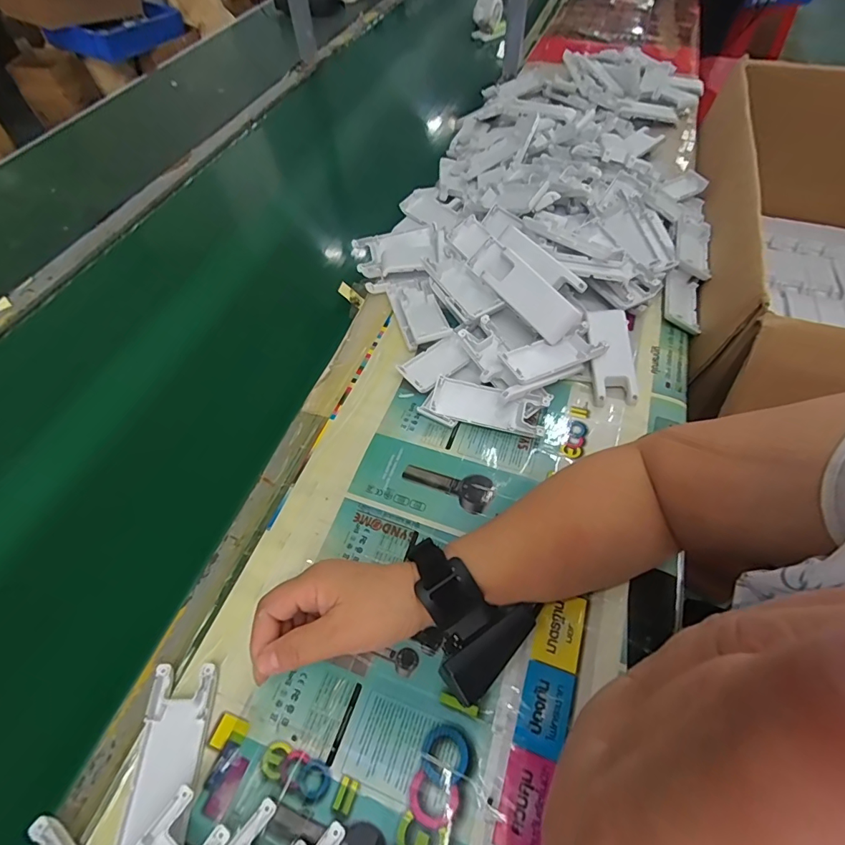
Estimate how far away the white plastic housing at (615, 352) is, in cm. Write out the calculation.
Endpoints: (615, 309), (627, 402)
Real size ≈ 9.1 cm
Size in pixels = √((627 − 615)² + (402 − 309)²) = 94 px
Focal length ≈ 450 px
Depth = focal length × real size / size in pixels = 450 × 9.1 / 94 = 43.6 cm
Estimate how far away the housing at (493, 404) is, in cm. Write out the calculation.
Endpoints: (423, 405), (543, 430)
Real size ≈ 11.4 cm
Size in pixels = √((543 − 423)² + (430 − 405)²) = 123 px
Depth = focal length × real size / size in pixels = 450 × 11.4 / 123 = 41.7 cm
